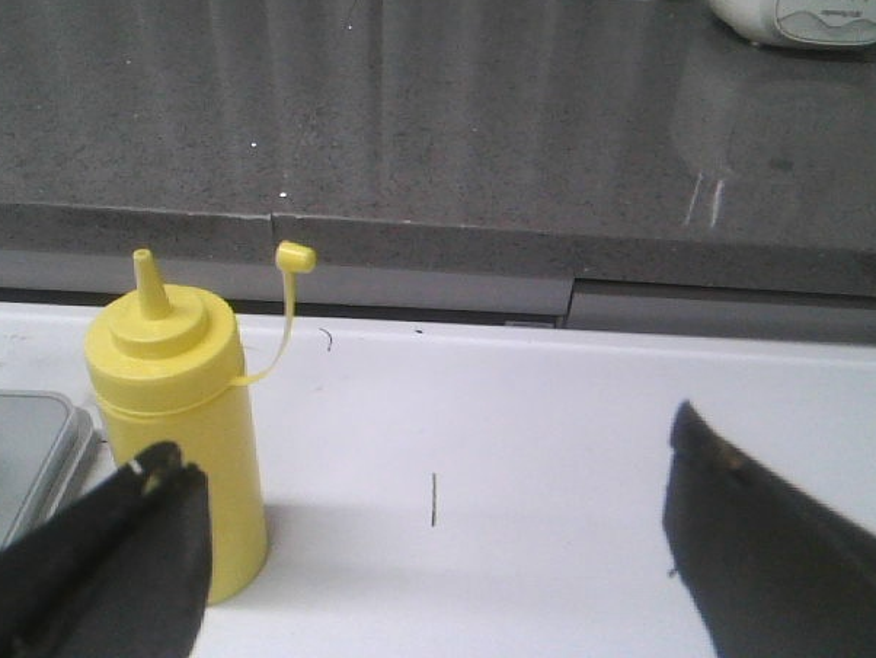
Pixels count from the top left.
The seasoning bottle located at 179,418 is to the right of the end effector, true? Return a boolean.
Answer: False
